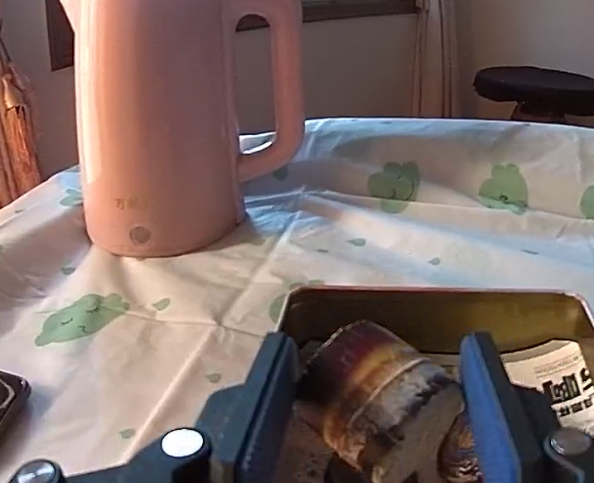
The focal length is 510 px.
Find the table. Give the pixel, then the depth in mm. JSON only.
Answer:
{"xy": [475, 199], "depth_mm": 407}

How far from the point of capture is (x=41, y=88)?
3.087ft

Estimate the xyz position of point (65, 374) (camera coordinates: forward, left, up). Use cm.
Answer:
(26.8, 13.7, -7.7)

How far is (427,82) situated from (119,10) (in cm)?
220.0

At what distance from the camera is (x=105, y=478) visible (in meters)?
0.078

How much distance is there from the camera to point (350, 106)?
193.6 centimetres

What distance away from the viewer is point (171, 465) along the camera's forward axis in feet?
0.245

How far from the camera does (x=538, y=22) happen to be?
215.4 centimetres

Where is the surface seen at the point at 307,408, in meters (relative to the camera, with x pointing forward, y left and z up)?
(0.120, -0.002, -0.041)

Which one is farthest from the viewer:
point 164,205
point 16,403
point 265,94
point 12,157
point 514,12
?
point 514,12

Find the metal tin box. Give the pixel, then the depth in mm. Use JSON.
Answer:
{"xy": [434, 306], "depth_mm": 247}

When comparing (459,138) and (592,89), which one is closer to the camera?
(459,138)

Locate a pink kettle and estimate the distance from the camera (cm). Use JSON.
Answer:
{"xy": [169, 116], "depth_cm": 35.4}

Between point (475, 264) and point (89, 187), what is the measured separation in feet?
0.979

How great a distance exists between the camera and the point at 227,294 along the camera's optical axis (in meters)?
0.332

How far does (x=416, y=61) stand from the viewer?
2280 millimetres

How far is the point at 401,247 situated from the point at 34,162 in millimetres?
760

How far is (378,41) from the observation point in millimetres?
2004

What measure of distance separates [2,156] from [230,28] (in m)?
0.664

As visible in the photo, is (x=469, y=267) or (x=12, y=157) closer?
(x=469, y=267)
